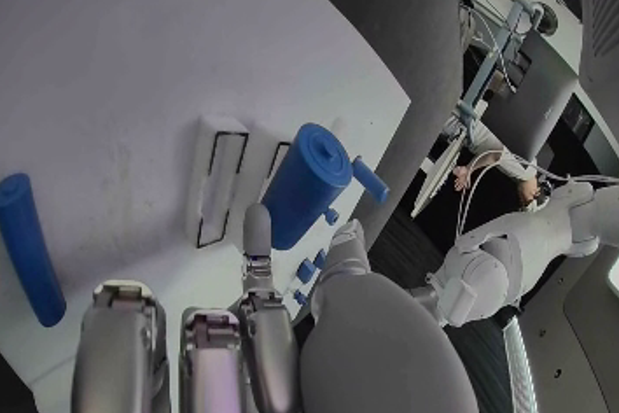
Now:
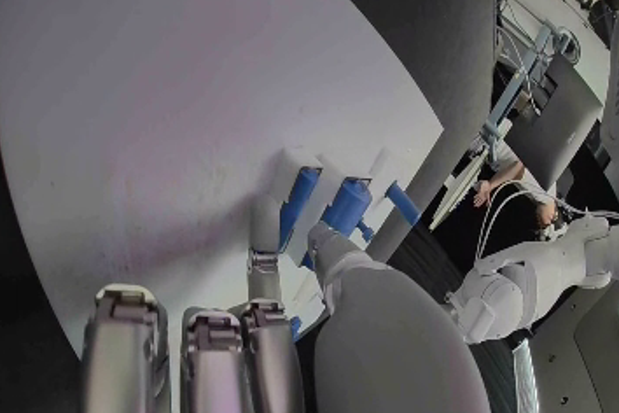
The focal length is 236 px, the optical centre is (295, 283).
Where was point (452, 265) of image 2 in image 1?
[435, 250]
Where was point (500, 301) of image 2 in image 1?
[483, 279]
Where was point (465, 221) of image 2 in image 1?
[446, 204]
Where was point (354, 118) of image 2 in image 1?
[292, 81]
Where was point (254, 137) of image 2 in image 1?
[162, 108]
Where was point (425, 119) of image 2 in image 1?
[390, 92]
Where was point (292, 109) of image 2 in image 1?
[207, 72]
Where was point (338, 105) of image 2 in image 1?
[268, 66]
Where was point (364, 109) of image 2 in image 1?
[305, 70]
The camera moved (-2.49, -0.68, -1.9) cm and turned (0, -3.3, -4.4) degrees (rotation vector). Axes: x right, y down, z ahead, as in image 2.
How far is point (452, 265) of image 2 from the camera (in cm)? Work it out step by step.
Match in image 1: (435, 250)
Lens distortion: too large to triangulate
Depth by eye: about 213.5 cm
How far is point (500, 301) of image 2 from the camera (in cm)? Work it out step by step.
Match in image 1: (483, 279)
Lens distortion: too large to triangulate
Depth by eye: about 26.3 cm
